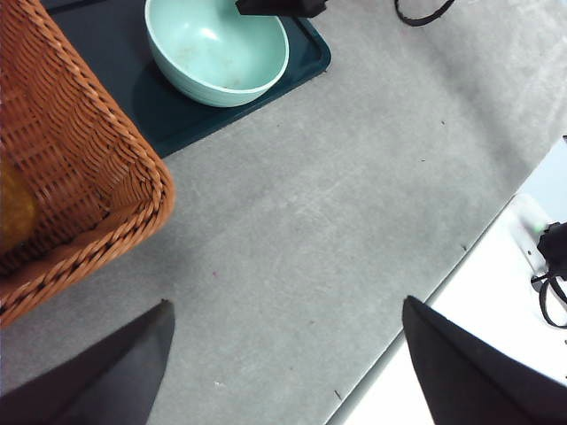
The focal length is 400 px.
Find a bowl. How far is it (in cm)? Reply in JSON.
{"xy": [223, 57], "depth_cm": 38.5}
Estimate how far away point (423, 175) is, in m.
0.45
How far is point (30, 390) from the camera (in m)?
0.08
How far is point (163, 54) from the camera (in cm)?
30.3
